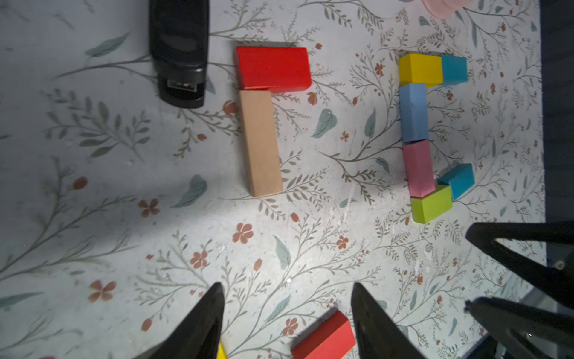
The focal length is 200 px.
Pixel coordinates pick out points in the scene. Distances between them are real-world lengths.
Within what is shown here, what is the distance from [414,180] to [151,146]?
266mm

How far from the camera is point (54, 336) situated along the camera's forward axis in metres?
0.117

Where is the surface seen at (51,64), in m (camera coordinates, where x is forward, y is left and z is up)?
(0.115, 0.134, 0.062)

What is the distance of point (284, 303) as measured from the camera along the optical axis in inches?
7.08

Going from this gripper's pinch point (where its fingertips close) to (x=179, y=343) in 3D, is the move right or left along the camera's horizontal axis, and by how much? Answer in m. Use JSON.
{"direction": "left", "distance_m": 0.033}

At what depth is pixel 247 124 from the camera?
14.9cm

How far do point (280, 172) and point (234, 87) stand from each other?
0.072 metres

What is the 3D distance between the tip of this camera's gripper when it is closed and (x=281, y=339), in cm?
11.9

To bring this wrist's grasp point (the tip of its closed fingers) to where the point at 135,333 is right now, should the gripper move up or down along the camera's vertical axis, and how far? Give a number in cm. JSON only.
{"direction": "down", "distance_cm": 4.6}

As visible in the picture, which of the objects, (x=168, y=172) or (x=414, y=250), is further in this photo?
(x=414, y=250)

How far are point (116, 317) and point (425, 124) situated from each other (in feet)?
1.070

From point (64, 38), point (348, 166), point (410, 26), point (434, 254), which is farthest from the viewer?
point (434, 254)

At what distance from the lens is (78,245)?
0.121 m

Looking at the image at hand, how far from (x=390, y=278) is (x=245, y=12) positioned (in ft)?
0.959

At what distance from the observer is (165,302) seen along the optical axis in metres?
0.141

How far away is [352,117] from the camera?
0.681 ft

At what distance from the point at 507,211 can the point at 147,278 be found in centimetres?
54.6

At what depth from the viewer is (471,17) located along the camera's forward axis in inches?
11.72

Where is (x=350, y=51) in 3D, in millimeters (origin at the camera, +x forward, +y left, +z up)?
(205, -66, 123)

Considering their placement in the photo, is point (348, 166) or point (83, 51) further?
point (348, 166)

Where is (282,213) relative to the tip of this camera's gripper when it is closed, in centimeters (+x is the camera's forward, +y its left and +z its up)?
(8.2, 0.3, 2.2)

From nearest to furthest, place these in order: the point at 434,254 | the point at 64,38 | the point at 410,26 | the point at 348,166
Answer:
the point at 64,38
the point at 348,166
the point at 410,26
the point at 434,254

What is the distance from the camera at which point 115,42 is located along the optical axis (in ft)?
0.415

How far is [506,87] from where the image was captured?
1.151ft

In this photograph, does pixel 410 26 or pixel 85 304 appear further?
pixel 410 26

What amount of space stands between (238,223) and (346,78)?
0.168m

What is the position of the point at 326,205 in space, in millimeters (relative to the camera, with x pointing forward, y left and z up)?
(197, -39, -24)
